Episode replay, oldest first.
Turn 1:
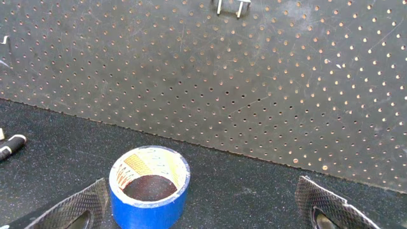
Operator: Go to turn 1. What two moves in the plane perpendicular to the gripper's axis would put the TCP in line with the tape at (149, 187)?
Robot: left: 73 millimeters, down: 141 millimeters
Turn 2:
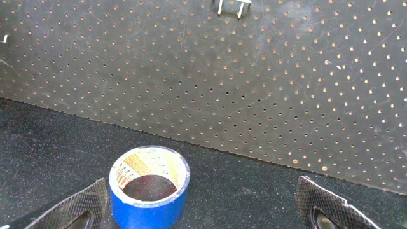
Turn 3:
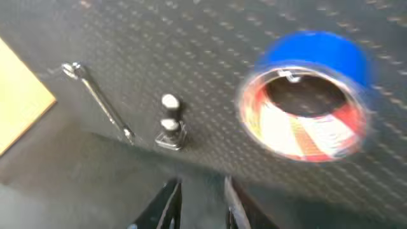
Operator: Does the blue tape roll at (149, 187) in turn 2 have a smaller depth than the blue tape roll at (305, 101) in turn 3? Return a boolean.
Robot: false
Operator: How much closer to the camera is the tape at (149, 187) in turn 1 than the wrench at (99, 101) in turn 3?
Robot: 160 millimeters
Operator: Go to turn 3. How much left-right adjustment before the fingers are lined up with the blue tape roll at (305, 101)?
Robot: right: 93 millimeters
